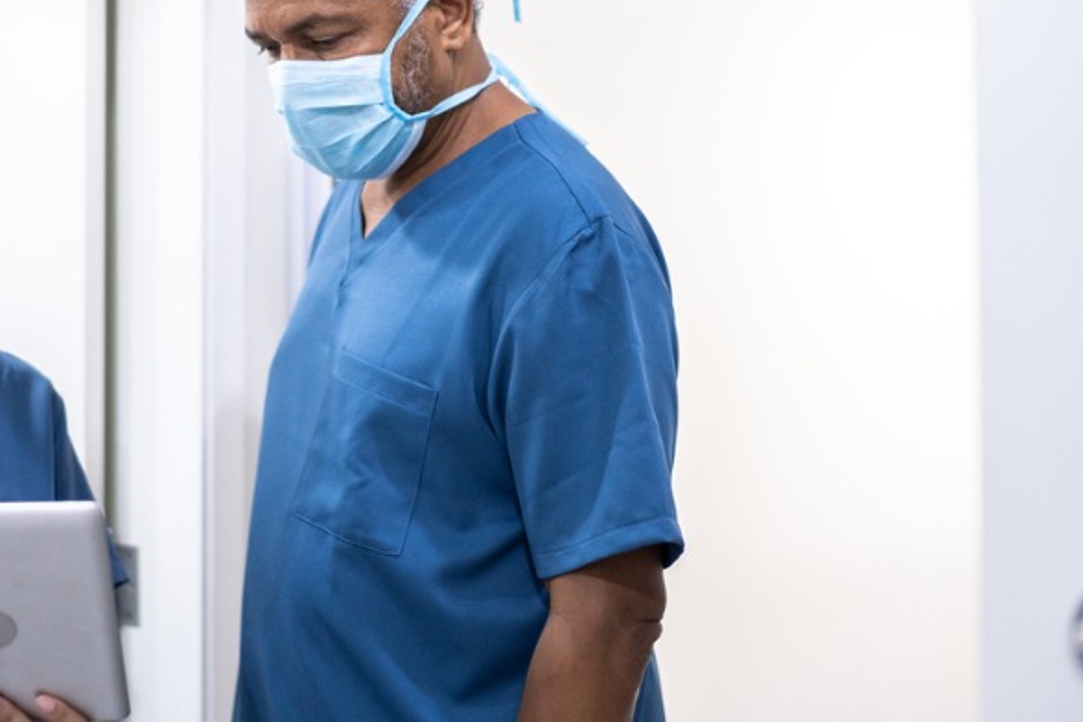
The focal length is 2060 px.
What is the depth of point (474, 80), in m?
1.897
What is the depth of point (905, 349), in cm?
225.2
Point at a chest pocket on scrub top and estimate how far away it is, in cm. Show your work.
Position in the image: (367, 455)
Endpoints: (352, 544), (380, 369)
Size in the image = sqrt((380 - 352)^2 + (544 - 369)^2) = 177 px
Real size: about 15.5 cm
Distance = focal length * real size / size in the image = 2060 * 15.5 / 177 = 180.4 cm
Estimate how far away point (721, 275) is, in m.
2.334
